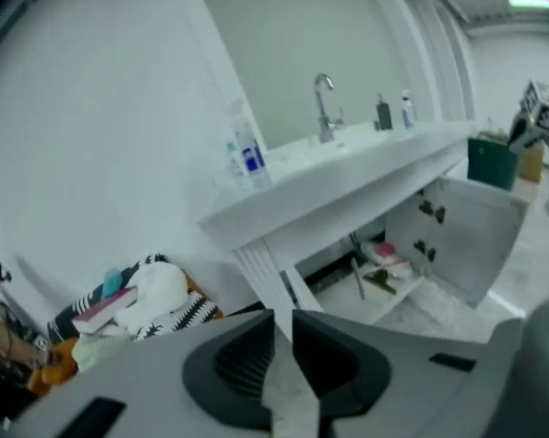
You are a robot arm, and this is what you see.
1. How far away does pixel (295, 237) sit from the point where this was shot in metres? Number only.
0.243
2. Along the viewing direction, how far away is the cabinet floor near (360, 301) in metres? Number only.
0.551
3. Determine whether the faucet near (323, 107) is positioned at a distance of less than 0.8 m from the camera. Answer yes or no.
yes
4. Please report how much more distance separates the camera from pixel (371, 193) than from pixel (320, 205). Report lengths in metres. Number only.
0.074
